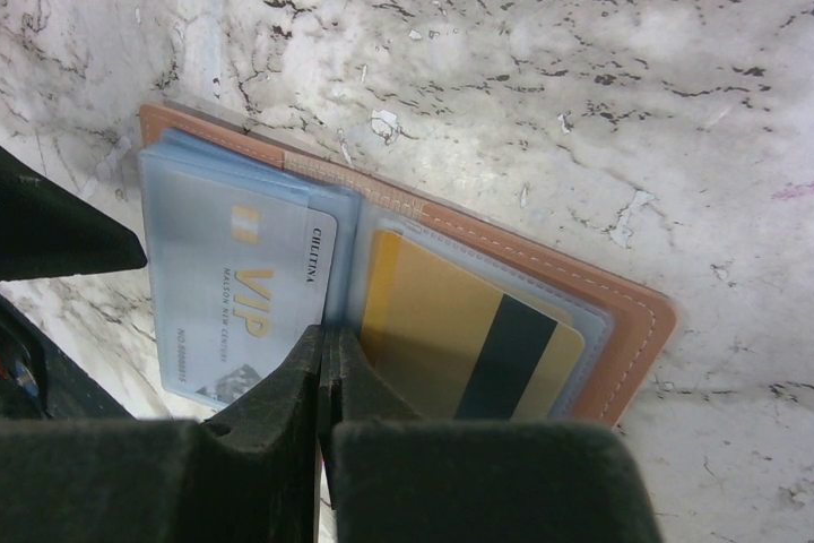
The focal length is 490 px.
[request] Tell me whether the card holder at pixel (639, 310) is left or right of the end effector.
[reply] right
